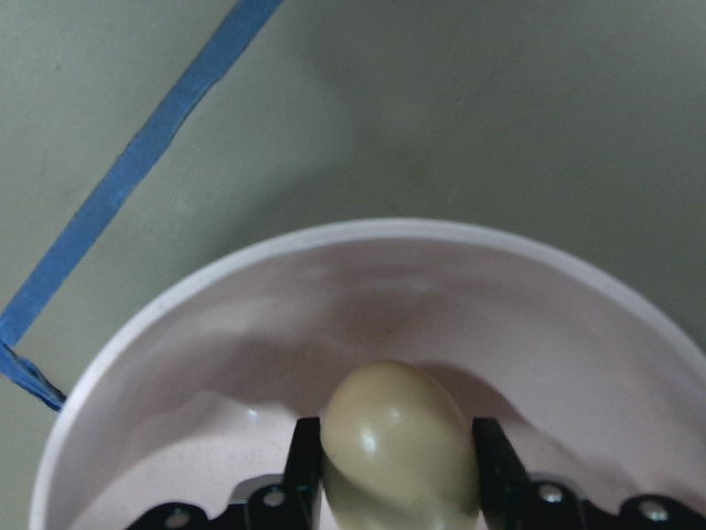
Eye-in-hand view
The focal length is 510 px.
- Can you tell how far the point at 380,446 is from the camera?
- About 5.3 inches
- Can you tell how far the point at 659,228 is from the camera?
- About 6.3 inches
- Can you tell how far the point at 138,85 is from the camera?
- About 6.1 inches
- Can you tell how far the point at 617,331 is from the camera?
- About 6.4 inches
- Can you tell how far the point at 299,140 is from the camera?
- About 6.2 inches
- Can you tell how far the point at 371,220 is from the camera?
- About 6.3 inches
